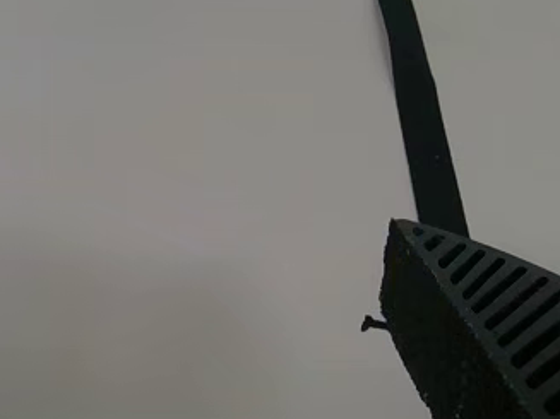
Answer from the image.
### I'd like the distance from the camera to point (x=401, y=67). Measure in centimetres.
approximately 43.5 centimetres

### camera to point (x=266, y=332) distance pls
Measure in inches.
approximately 12.0 inches

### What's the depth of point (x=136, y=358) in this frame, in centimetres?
approximately 28.8 centimetres

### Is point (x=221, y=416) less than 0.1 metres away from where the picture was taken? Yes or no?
no

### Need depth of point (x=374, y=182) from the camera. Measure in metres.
approximately 0.371 metres

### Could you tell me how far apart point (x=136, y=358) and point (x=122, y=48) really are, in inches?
approximately 8.7 inches

